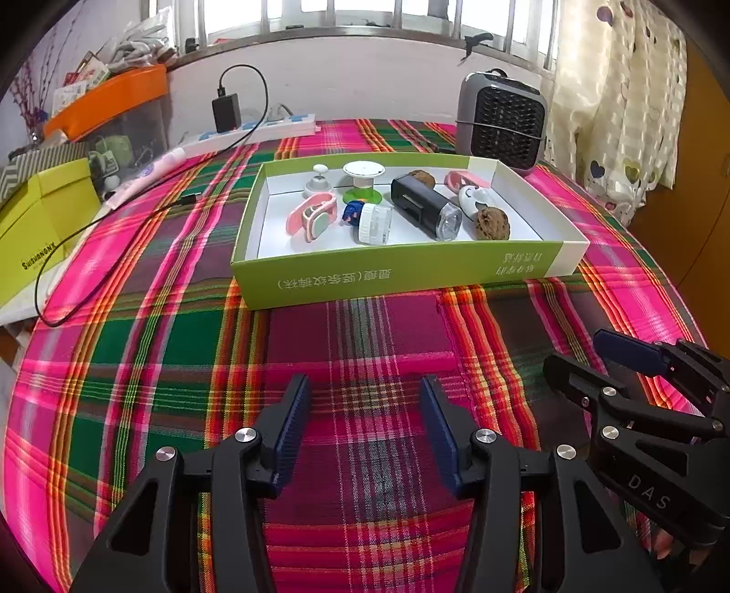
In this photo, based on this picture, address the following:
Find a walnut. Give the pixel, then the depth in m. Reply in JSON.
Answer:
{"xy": [492, 224], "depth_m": 0.181}

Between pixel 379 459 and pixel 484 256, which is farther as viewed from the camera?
pixel 484 256

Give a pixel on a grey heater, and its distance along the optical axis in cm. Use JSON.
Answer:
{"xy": [502, 123], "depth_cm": 24.9}

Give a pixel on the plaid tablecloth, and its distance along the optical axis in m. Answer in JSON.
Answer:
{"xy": [365, 347], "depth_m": 0.141}

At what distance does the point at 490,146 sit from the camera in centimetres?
26.9

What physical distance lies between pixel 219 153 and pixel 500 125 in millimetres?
396

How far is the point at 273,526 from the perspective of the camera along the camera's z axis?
0.275 ft

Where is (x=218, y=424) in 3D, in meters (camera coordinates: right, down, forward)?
(-0.068, 0.053, 0.111)

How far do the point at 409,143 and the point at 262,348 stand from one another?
0.366m

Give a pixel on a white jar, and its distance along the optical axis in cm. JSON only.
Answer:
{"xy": [375, 224], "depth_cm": 17.2}

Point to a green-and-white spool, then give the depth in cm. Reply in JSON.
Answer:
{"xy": [364, 180], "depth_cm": 20.5}

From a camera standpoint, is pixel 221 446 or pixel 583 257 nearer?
pixel 221 446

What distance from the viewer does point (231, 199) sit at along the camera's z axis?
239mm

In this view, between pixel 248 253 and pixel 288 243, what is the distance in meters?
0.038

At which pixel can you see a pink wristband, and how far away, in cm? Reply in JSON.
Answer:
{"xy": [313, 217], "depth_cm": 18.3}

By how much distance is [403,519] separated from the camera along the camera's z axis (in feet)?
0.290

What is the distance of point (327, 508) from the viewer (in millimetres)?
91

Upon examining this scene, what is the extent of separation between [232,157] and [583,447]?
0.484 m

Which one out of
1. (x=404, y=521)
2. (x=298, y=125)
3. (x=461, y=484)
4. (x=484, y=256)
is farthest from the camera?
(x=298, y=125)

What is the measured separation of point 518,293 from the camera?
0.168m

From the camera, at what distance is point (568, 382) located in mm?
105

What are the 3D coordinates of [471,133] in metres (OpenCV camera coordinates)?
(0.125, -0.208, 0.266)

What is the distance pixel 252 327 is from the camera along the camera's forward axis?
14.6 centimetres
